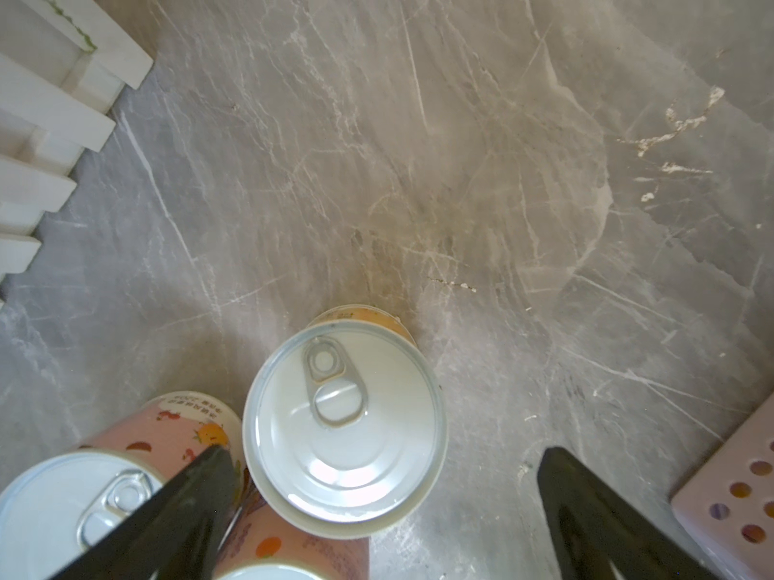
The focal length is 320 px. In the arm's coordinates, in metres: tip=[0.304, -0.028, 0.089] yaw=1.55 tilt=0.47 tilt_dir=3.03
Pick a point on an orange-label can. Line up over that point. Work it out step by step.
Orange-label can: at (342, 421)
Spot straight below the gripper: (377, 425)
Offset right in the picture ≈ -0.013 m
Offset up in the picture ≈ 0.002 m
Picture right, in the arm's axes = (cos(yaw), sin(yaw)) = (cos(1.55), sin(1.55)) = (0.021, 1.000)
Picture up, in the arm's axes = (-sin(yaw), cos(yaw)) = (-1.000, 0.021)
Move = offset right × picture right + offset up × picture up = -0.013 × (0.021, 1.000) + 0.002 × (-1.000, 0.021) = (-0.002, -0.013) m
Goal = tip + move = (0.304, -0.028) + (-0.002, -0.013) = (0.302, -0.041) m
Distance to move = √((-0.002)² + (-0.013)²) = 0.013 m
Lined up already (within 0.02 m)? 0.013 < 0.02, so yes
